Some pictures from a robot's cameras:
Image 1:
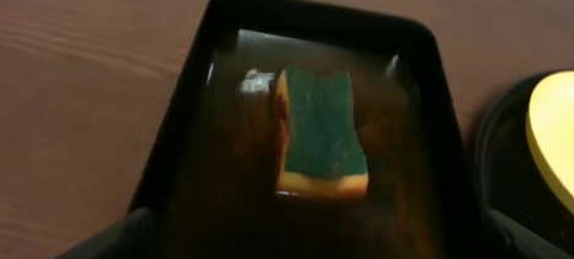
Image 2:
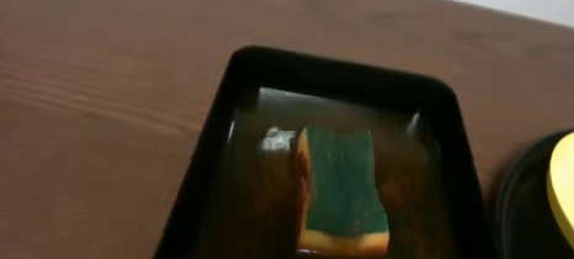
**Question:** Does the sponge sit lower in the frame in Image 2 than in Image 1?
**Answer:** Yes

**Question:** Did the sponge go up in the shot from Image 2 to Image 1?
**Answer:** Yes

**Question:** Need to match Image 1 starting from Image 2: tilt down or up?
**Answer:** Down

